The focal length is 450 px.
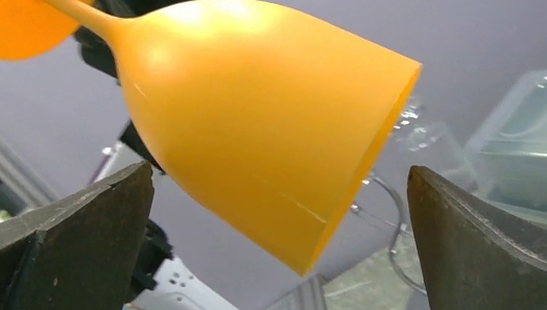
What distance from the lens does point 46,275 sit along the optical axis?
0.297 feet

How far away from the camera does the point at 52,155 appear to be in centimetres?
83.9

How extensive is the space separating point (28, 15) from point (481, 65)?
0.787 metres

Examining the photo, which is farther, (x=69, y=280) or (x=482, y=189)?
(x=482, y=189)

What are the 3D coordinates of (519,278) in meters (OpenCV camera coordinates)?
(0.041, 0.020, 0.075)

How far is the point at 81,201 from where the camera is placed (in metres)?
0.109

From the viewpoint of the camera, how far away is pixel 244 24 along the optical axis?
136mm

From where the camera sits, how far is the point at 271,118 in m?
0.124

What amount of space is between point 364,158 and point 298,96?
0.024 metres

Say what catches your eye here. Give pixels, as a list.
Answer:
- orange wine glass [262,119]

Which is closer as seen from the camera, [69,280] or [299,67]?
[69,280]

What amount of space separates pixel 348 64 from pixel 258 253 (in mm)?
832

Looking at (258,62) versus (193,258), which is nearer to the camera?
(258,62)

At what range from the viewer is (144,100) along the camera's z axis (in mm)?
146

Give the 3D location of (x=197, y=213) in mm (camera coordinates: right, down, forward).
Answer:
(-142, 109, 880)

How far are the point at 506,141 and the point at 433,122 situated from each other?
13.4 centimetres

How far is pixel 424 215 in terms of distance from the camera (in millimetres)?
129

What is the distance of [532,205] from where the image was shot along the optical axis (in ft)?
1.916
